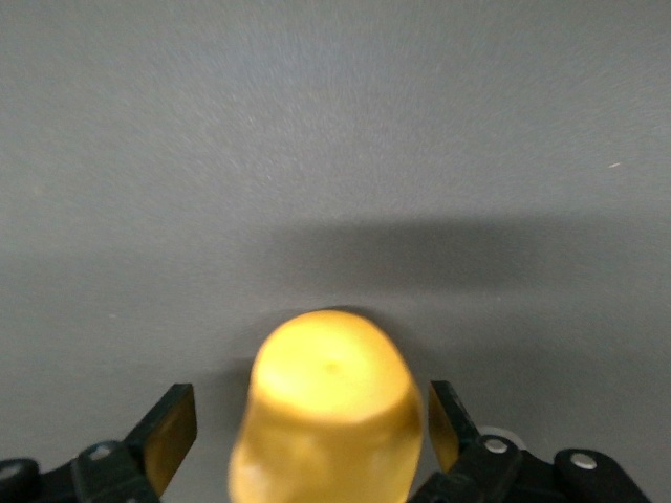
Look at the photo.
**Question:** What left/right and up/down correction puts the potato at (x=330, y=403) dead ahead of the jaws?
**Answer:** 0.8 cm to the right; 1.4 cm up.

